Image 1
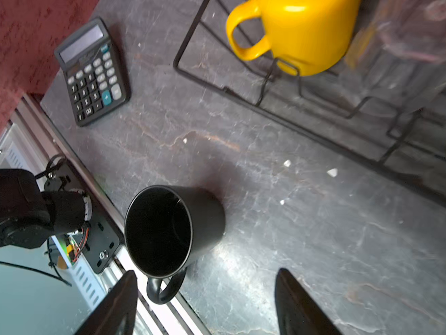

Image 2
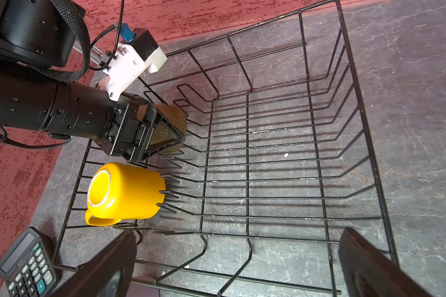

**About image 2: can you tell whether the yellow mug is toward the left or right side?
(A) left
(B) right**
A

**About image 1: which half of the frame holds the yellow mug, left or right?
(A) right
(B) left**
A

